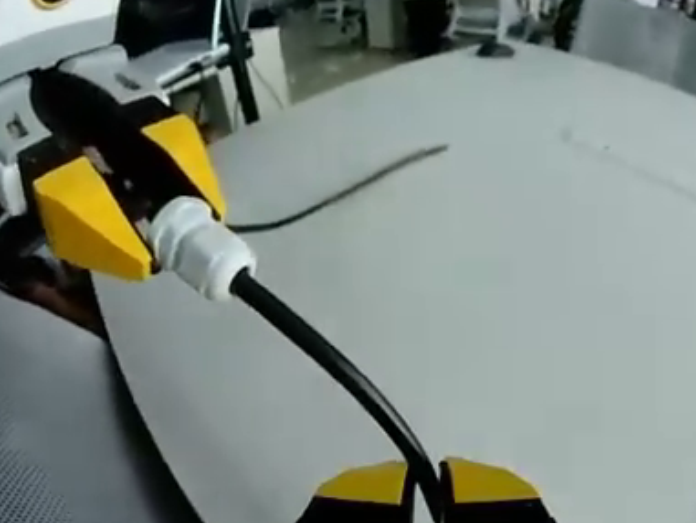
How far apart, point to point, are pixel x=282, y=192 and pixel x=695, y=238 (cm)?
46.9 cm
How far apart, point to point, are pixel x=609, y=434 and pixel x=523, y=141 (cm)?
39.7 cm
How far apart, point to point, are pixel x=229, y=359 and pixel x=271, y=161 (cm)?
31.1 cm
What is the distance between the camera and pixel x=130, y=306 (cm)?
34.4 cm
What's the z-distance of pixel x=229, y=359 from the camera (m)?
0.280 m
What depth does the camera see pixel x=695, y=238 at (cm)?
28.4 cm
